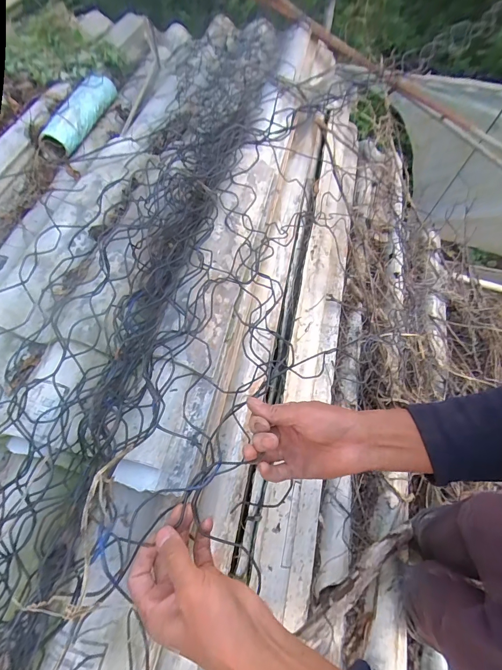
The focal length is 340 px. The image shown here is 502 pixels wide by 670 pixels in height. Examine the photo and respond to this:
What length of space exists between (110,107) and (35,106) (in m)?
0.18

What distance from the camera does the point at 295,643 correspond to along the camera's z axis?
25.8 cm

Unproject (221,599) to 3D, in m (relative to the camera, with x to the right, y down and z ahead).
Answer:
(-0.022, 0.196, 0.250)

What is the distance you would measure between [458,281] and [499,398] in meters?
1.68

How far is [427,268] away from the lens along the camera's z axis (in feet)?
4.38

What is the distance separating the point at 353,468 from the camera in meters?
0.33

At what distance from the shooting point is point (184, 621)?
0.807ft

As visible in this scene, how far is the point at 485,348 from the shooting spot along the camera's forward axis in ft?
4.44

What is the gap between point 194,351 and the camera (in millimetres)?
432

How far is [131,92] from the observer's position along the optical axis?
3.047 feet

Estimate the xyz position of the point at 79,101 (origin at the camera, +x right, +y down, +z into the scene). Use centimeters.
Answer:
(-41.5, -56.5, 81.4)

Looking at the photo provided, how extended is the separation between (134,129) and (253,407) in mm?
662

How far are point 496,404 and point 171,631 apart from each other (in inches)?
13.13

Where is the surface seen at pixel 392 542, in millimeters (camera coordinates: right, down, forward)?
(294, 430, 699)

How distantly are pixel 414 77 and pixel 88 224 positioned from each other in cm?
126.9

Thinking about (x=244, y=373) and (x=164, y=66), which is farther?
(x=164, y=66)

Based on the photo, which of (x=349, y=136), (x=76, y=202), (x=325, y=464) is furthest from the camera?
(x=349, y=136)

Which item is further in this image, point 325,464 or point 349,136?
point 349,136

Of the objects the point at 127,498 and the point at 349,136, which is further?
the point at 349,136

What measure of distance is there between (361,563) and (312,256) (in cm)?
67.1

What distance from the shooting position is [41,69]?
88.7 centimetres

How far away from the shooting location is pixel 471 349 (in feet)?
4.41

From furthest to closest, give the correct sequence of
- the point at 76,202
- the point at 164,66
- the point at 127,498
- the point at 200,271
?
the point at 164,66
the point at 76,202
the point at 200,271
the point at 127,498
